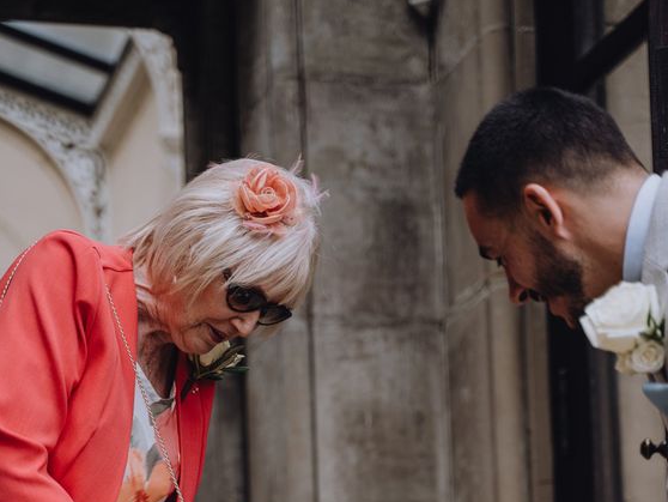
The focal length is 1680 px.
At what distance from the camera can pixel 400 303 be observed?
592cm

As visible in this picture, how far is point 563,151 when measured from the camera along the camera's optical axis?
270cm

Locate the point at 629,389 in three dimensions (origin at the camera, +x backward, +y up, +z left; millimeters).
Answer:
(-5123, -423, -900)

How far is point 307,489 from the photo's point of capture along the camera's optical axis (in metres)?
5.75

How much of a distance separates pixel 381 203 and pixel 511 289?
3.11 m

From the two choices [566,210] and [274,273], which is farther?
[274,273]

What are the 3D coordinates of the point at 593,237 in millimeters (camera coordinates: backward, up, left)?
(-2639, 21, -407)

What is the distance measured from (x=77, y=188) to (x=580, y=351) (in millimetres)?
7970

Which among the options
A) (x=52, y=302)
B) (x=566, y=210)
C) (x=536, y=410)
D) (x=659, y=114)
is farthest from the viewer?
(x=536, y=410)

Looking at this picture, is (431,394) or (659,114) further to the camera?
(431,394)

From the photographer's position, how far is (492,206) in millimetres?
2752

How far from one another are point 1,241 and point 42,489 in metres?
9.73

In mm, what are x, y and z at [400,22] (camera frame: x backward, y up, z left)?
(-6059, 824, -239)

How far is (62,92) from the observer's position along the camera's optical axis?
12733mm

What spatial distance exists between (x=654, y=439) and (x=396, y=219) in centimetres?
142

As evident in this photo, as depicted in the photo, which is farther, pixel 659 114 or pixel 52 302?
pixel 659 114

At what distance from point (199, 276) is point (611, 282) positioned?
0.96 metres

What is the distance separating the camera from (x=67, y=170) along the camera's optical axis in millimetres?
12939

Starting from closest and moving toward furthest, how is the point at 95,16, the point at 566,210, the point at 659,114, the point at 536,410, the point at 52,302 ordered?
the point at 566,210
the point at 52,302
the point at 659,114
the point at 536,410
the point at 95,16

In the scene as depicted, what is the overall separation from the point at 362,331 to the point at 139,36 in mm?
4994

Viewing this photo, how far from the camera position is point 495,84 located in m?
5.55

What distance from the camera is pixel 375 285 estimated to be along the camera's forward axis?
19.4 feet

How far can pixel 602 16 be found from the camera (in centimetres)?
541
